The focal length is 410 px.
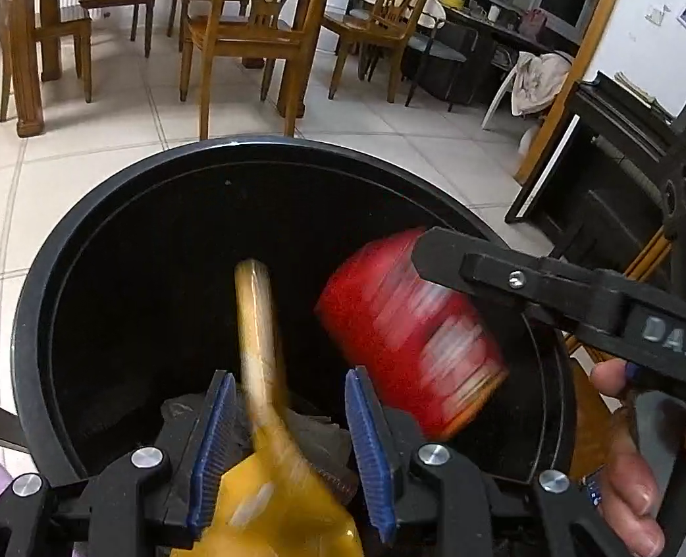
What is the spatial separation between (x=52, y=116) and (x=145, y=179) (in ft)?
6.37

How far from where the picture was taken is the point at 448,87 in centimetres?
268.2

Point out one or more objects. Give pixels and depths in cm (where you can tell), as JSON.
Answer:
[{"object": "yellow packet", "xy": [278, 553]}, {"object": "black round trash bin", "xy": [34, 303], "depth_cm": 12.4}]

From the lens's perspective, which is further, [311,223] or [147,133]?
[147,133]

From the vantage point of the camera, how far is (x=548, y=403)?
0.19 metres

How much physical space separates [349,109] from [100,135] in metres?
1.39

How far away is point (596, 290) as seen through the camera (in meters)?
0.12

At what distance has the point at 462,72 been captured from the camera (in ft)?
8.62

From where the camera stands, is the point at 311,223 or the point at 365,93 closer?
the point at 311,223

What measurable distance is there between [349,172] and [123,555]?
0.26 metres

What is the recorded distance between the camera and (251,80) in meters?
2.18

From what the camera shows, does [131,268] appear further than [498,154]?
No

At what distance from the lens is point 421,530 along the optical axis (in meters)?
0.07

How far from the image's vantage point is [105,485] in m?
0.06

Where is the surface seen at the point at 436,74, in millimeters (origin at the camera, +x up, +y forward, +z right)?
(1454, 2619, 707)

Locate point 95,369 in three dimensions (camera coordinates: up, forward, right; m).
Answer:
(-0.044, 0.164, -0.117)

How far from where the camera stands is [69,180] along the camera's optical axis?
122.9 centimetres

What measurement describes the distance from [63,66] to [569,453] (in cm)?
285.7
